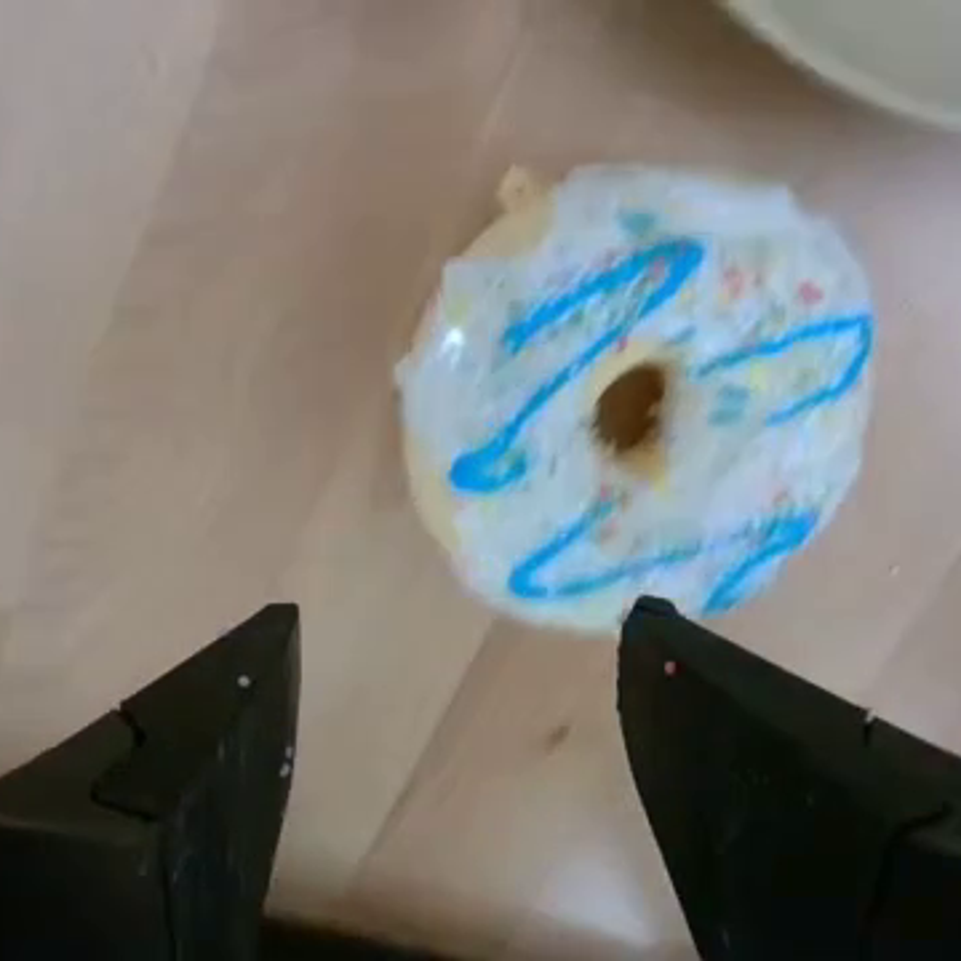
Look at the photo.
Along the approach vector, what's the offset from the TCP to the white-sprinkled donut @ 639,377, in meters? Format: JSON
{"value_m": 0.05}
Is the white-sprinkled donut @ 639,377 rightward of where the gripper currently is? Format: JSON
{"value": true}
